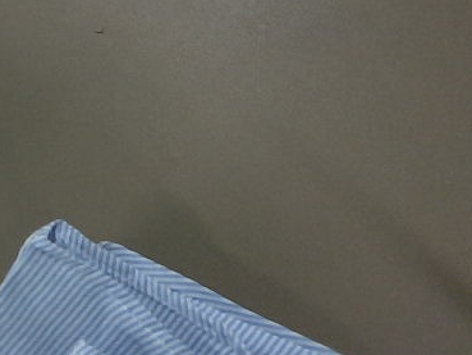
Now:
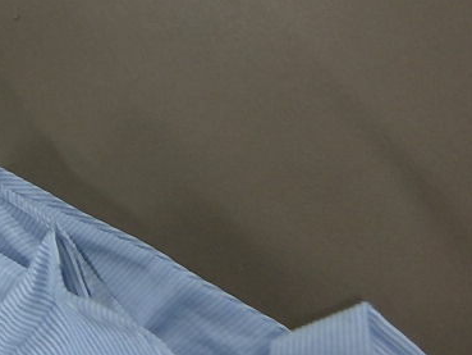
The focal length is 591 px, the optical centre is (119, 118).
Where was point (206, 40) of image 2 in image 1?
[359, 43]
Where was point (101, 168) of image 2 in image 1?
[230, 215]
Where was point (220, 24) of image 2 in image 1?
[375, 24]
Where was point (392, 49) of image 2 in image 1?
out of view
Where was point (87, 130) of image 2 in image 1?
[206, 166]
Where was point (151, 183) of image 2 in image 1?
[304, 231]
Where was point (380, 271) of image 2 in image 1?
out of view
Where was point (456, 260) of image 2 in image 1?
out of view
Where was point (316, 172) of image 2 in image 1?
out of view
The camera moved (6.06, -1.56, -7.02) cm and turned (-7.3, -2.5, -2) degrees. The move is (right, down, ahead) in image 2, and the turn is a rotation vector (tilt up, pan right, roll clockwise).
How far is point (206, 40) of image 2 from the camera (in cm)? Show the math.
Match in image 1: (359, 43)
Lens distortion: small
With the camera's turn undone = (359, 43) rotated by (7.3, 2.5, 2) degrees = (400, -28)
Shift in x = 400 - 206 = 194 px
Pixels from centre = 400 - 119 = 281 px
Depth = (focal length × move right - pixels from centre × move ahead) / shift = (591 × 6.06 - 281 × (-7.02)) / 194 = (3581.46 - (-1972.62)) / 194 = 5554.08 / 194 = 28.6 cm
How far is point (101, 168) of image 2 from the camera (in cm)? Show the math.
Match in image 1: (230, 215)
Lens distortion: small
With the camera's turn undone = (230, 215) rotated by (7.3, 2.5, 2) degrees = (253, 144)
Shift in x = 253 - 101 = 152 px
Pixels from centre = 253 - 119 = 134 px
Depth = (focal length × move right - pixels from centre × move ahead) / shift = (591 × 6.06 - 134 × (-7.02)) / 152 = (3581.46 - (-940.68)) / 152 = 4522.14 / 152 = 29.8 cm
